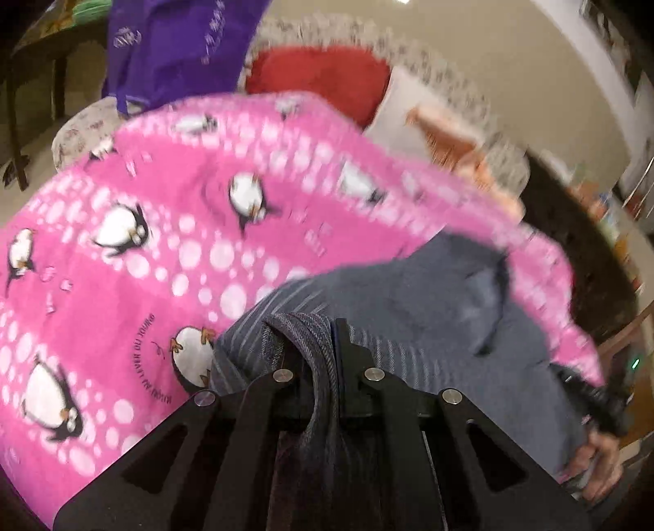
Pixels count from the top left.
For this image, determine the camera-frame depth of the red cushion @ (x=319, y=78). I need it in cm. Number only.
55.5

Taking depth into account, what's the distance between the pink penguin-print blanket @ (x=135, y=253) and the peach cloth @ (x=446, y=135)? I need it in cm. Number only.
72.1

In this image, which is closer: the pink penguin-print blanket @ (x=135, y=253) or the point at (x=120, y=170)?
pink penguin-print blanket @ (x=135, y=253)

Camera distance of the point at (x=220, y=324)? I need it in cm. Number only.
14.9

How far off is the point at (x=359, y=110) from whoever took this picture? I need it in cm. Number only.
62.5

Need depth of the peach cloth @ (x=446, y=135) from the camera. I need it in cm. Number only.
56.3

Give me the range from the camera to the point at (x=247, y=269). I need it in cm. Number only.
17.6

